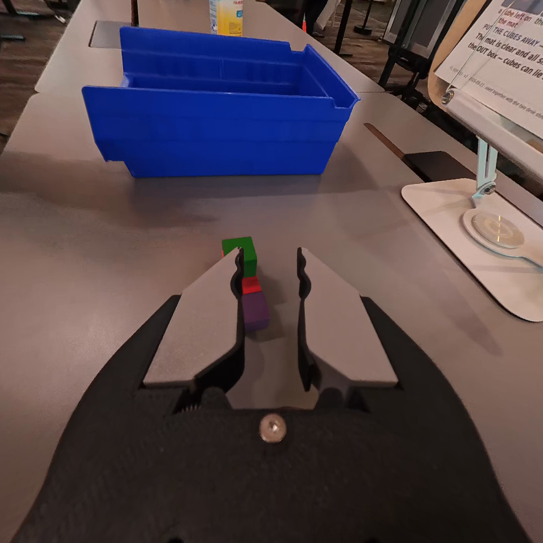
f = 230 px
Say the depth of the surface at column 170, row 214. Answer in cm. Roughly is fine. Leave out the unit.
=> 27
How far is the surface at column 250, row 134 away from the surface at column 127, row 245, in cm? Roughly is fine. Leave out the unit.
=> 19
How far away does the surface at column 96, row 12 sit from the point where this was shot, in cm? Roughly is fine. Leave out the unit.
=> 71
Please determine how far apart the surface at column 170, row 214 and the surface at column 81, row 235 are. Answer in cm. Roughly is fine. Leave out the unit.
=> 9
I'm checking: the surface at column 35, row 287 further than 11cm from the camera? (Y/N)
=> Y
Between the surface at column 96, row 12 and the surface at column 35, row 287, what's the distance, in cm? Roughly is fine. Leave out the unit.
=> 102
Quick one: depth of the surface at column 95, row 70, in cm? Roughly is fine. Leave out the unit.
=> 47
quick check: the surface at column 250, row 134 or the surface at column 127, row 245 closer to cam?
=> surface at column 127, row 245
